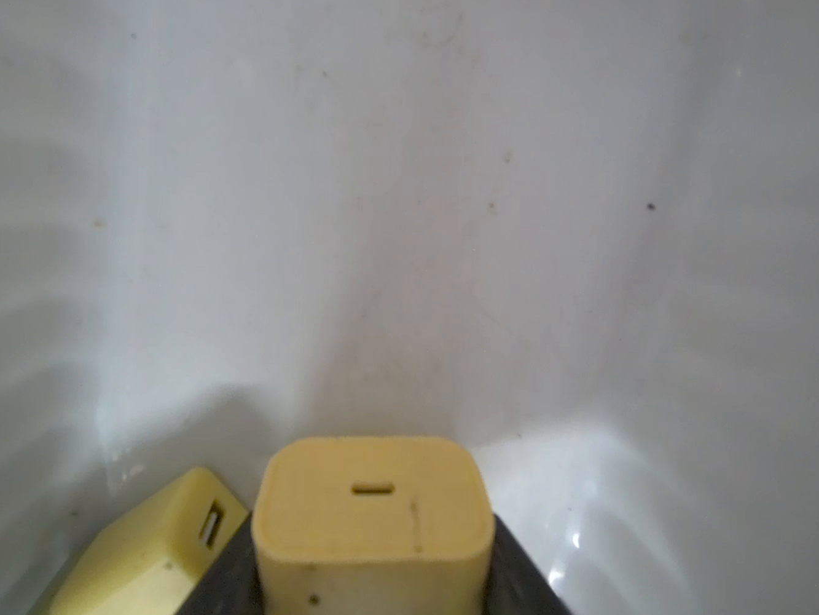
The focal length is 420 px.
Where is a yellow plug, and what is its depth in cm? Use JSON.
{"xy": [372, 518], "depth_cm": 7.3}
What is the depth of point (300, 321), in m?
0.102
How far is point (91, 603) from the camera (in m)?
0.086
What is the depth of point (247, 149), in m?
0.091
